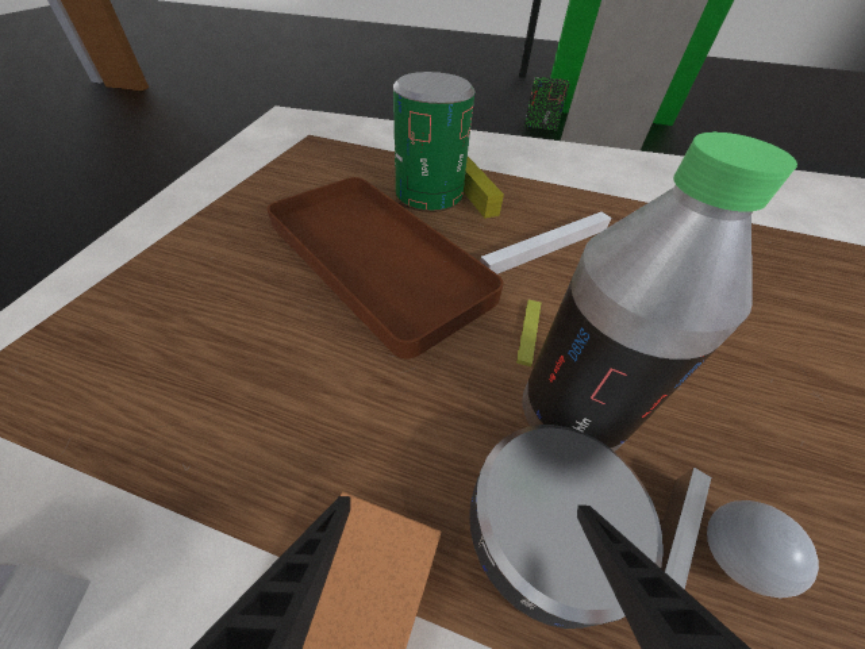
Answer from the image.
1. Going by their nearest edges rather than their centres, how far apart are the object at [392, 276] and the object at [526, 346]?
0.023 m
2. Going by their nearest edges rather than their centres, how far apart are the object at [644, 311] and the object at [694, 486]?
0.032 m
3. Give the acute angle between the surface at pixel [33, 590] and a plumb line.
0 degrees
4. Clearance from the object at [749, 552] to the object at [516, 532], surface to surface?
0.032 m
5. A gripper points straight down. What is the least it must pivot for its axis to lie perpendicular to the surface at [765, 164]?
0 degrees
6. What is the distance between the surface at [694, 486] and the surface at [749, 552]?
0.035 m
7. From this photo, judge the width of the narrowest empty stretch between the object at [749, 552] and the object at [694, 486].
0.005 m
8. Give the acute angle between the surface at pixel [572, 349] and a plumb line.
0 degrees
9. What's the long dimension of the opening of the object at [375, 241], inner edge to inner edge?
0.216 m
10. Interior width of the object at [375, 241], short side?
0.103 m
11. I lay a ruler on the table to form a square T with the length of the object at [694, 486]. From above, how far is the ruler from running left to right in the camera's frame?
34 degrees
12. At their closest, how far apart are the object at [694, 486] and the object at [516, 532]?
0.006 m
